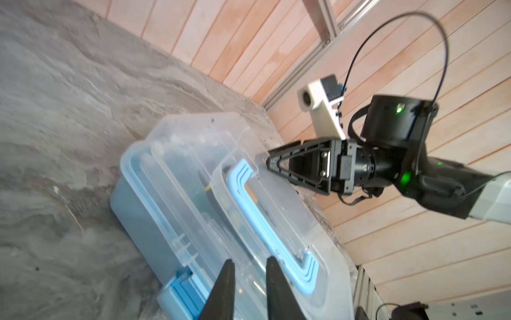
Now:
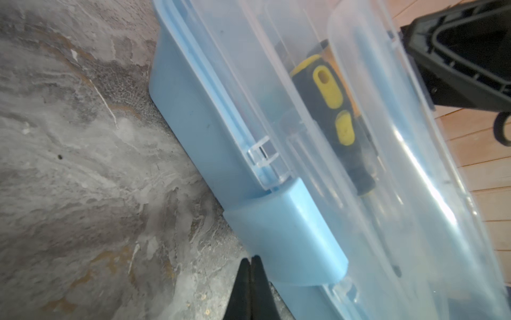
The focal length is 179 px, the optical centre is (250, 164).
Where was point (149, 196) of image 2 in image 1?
[105, 287]
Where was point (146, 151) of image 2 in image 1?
[105, 250]
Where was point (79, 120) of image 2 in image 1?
[54, 237]
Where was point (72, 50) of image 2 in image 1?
[54, 187]
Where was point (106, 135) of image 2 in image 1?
[74, 244]
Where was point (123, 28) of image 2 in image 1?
[93, 162]
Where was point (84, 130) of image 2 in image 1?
[58, 244]
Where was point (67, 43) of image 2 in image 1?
[51, 183]
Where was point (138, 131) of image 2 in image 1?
[99, 236]
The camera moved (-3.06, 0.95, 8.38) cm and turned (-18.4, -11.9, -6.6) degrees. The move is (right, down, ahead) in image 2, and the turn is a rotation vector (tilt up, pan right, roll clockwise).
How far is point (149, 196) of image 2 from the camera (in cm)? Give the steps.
Match in image 1: (105, 287)
Lens distortion: small, but non-square pixels can throw off triangulation
Depth by eye ≈ 12.1 cm
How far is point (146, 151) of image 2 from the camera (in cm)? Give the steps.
Match in image 1: (105, 250)
Lens distortion: small, but non-square pixels can throw off triangulation
Depth by eye ≈ 12.7 cm
